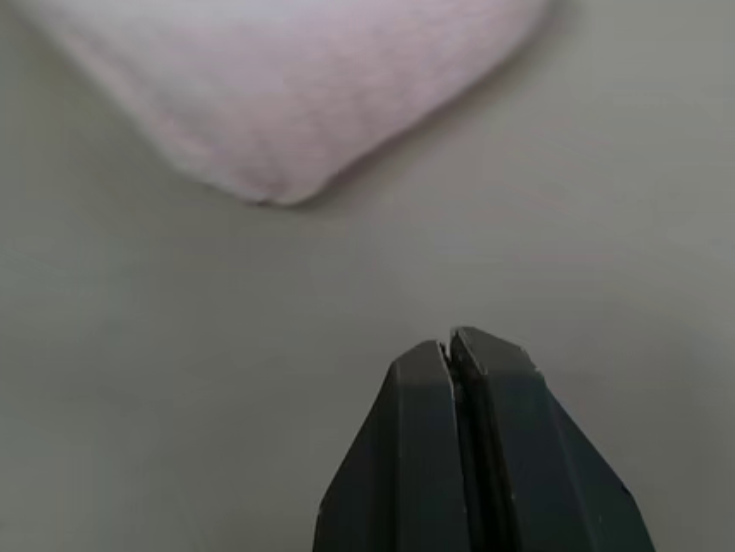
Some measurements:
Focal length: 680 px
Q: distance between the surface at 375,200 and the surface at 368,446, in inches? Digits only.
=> 3.7
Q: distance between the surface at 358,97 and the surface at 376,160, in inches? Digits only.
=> 0.7
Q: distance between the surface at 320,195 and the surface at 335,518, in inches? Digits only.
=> 4.1
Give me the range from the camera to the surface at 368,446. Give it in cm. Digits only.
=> 7.0
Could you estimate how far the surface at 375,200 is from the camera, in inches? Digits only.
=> 6.1
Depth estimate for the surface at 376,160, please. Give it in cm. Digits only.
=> 16.2
